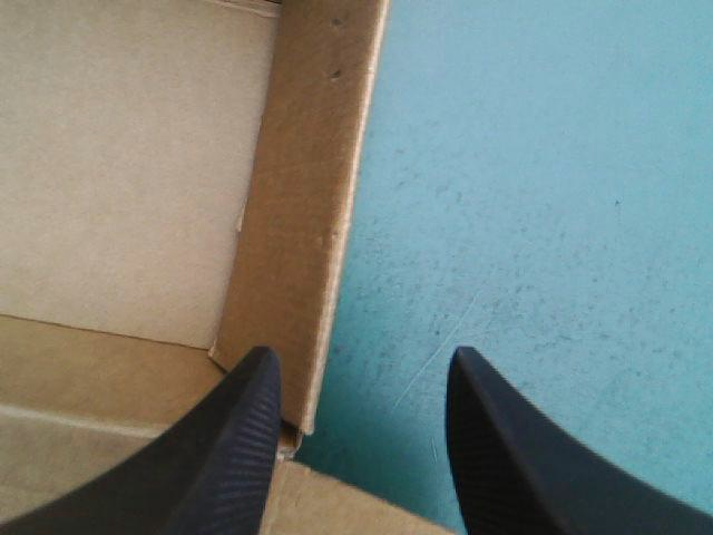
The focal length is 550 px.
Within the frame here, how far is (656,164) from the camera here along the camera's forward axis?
29.8 cm

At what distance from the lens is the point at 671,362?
0.289 metres

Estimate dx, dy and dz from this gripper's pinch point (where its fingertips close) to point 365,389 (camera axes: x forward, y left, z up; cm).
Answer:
(15.5, -0.4, -4.2)

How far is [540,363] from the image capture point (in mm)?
284

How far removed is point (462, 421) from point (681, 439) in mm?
242

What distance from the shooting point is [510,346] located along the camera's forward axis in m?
0.284

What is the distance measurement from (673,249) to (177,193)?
0.852ft

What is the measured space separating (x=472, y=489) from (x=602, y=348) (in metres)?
0.215

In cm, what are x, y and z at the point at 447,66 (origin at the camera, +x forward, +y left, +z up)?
(29.5, -4.9, 9.3)

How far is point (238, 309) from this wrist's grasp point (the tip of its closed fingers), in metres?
0.141

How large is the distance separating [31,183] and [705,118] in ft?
1.157

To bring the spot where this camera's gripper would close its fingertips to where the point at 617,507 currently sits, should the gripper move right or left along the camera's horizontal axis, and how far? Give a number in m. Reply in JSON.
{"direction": "right", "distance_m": 0.029}

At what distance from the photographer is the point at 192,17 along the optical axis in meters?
0.285

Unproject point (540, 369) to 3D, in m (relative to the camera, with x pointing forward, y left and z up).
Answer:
(0.284, -0.095, -0.066)

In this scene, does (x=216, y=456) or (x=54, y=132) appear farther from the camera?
(x=54, y=132)

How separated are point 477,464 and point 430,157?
0.690 feet

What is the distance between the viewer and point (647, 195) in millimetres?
296

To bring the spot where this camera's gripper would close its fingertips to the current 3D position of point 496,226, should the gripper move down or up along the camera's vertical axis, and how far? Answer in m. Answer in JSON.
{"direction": "up", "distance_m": 0.040}

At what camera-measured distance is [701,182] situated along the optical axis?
0.298 metres

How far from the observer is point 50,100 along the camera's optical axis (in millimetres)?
276

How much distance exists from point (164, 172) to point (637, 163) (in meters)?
0.248

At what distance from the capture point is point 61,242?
27.3cm

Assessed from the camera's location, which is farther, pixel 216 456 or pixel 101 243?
pixel 101 243

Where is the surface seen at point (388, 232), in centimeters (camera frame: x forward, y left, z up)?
(28.5, -1.7, 0.5)

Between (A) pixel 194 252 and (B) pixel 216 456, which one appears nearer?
(B) pixel 216 456
